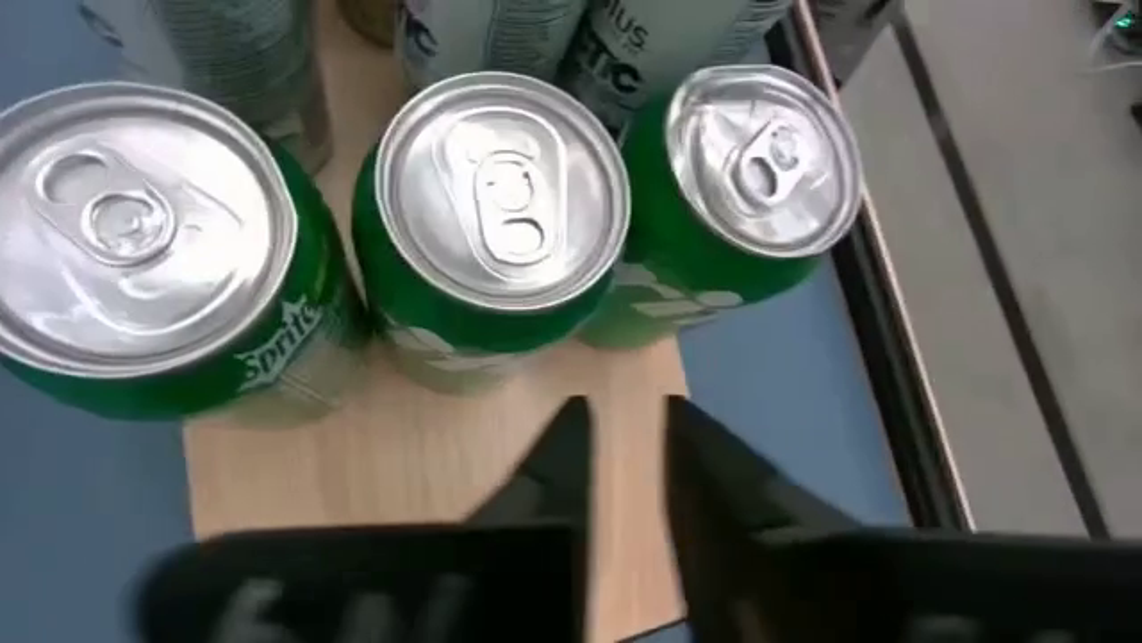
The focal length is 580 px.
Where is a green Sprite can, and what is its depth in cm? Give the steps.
Pixel: (181, 304)
Endpoints: (183, 93), (183, 415)
Size in the image = 415 - 93 = 322 px
Actual size ~ 5.9 cm
Depth = focal length * actual size / size in the image = 580 * 5.9 / 322 = 10.6 cm
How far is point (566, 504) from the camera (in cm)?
6.6
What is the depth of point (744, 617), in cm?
6.3
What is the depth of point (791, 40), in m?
0.368
